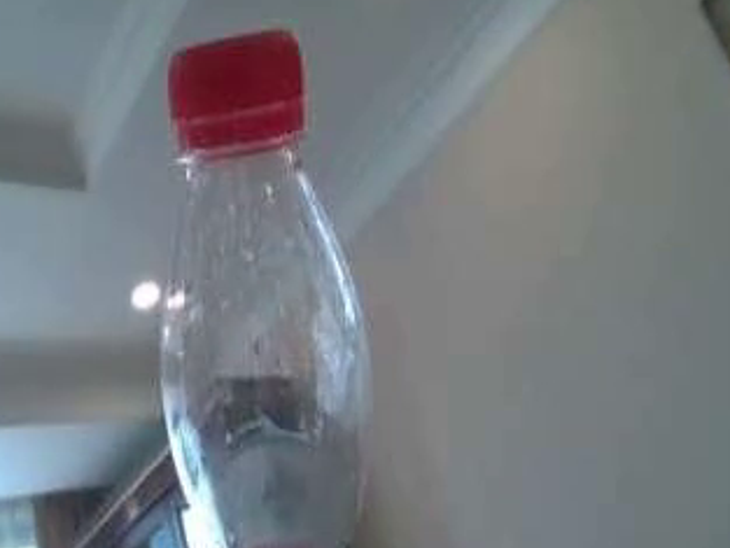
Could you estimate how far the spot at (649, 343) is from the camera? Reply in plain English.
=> Estimated at 2.29m.
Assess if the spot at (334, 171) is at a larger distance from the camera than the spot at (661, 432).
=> Yes.
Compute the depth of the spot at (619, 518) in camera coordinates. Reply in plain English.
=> Around 2.32m.
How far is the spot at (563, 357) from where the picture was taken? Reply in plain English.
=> About 2.46m from the camera.
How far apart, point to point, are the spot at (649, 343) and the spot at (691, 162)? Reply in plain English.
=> Roughly 0.38m.
